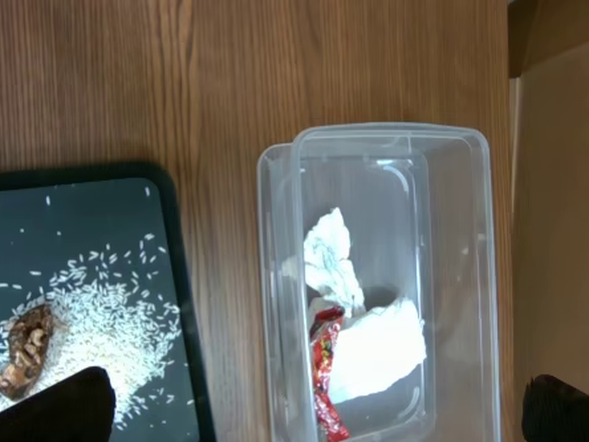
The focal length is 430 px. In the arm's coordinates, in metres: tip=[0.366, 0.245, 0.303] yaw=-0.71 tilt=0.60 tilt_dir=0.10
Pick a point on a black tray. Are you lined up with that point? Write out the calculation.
Black tray: pixel (109, 186)
Going straight down, the gripper lands at: (167, 266)
Error right in the picture ≈ -0.046 m
Error up in the picture ≈ 0.067 m
Picture right, in the arm's axes = (cos(yaw), sin(yaw)) = (cos(-0.71), sin(-0.71)) = (0.758, -0.652)
Picture up, in the arm's axes = (-sin(yaw), cos(yaw)) = (0.652, 0.758)
Move = error right × picture right + error up × picture up = -0.046 × (0.758, -0.652) + 0.067 × (0.652, 0.758) = (0.009, 0.081) m
Target = tip + move = (0.366, 0.245) + (0.009, 0.081) = (0.375, 0.326) m
Distance to move = √(0.009² + 0.081²) = 0.081 m
Lined up (within 0.02 m)? 0.081 ≥ 0.02, so no
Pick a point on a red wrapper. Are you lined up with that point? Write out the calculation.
Red wrapper: pixel (329, 317)
Going straight down, the gripper lands at: (167, 266)
Error right in the picture ≈ 0.129 m
Error up in the picture ≈ -0.045 m
Picture right, in the arm's axes = (cos(yaw), sin(yaw)) = (cos(-0.71), sin(-0.71)) = (0.758, -0.652)
Picture up, in the arm's axes = (-sin(yaw), cos(yaw)) = (0.652, 0.758)
Move = error right × picture right + error up × picture up = 0.129 × (0.758, -0.652) + (-0.045) × (0.652, 0.758) = (0.068, -0.118) m
Target = tip + move = (0.366, 0.245) + (0.068, -0.118) = (0.434, 0.127) m
Distance to move = √(0.068² + (-0.118)²) = 0.136 m
Lined up (within 0.02 m)? 0.136 ≥ 0.02, so no
